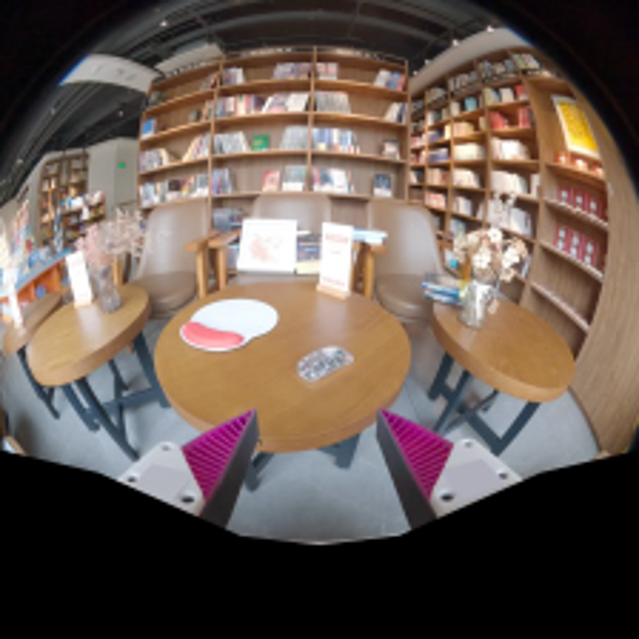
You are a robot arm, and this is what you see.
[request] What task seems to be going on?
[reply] The gripper seems to be approaching a table with a mat and a small patterned object on it, perhaps to move one of them.
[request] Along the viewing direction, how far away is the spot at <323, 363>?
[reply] 47 cm.
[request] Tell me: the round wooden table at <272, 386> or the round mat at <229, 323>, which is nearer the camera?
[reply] The round wooden table.
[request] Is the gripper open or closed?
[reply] The gripper is open.
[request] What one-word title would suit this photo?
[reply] Bookshop
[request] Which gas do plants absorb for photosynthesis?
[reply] Carbon dioxide
